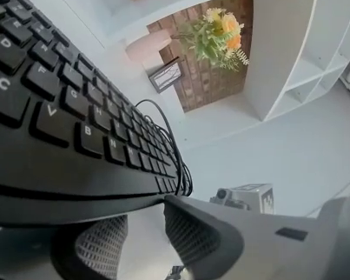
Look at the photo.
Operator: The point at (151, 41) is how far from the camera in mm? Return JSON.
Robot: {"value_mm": 278}
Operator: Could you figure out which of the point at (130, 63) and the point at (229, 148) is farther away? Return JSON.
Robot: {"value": "point at (229, 148)"}
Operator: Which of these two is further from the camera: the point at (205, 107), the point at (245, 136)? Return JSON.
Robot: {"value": "point at (205, 107)"}
